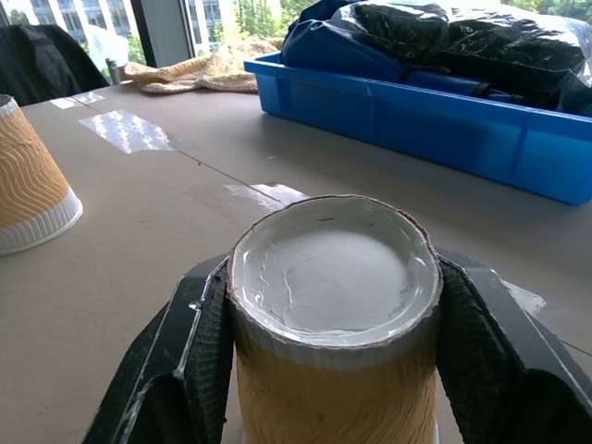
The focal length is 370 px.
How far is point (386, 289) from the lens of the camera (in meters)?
0.081

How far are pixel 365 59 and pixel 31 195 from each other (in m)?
0.286

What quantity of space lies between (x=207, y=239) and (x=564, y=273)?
204 millimetres

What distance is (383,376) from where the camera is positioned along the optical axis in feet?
0.237

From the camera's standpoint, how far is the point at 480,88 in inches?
10.70

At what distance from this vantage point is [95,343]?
173 millimetres

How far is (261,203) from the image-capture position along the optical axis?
0.272m

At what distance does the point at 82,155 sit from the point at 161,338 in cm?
37.1

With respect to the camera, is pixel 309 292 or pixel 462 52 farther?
pixel 462 52

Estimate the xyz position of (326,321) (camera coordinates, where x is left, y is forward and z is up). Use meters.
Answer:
(-0.007, 0.076, -0.021)

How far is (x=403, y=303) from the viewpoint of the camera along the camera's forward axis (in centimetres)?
7.7

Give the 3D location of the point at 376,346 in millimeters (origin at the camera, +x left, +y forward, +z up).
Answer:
(-16, 68, -23)

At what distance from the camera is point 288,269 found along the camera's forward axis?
9.0 centimetres

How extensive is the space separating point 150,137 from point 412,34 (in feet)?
0.937

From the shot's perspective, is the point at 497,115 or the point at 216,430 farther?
the point at 497,115

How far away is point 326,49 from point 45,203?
0.899 feet

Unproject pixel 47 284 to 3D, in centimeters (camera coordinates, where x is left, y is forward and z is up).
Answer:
(14.3, 21.2, -3.6)

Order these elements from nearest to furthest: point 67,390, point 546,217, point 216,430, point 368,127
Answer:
point 216,430
point 67,390
point 546,217
point 368,127

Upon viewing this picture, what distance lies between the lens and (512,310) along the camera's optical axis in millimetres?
65

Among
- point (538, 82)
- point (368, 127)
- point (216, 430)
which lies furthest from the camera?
point (368, 127)

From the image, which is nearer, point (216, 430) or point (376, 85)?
point (216, 430)

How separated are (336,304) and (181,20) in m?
1.361

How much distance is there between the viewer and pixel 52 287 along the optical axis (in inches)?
8.23
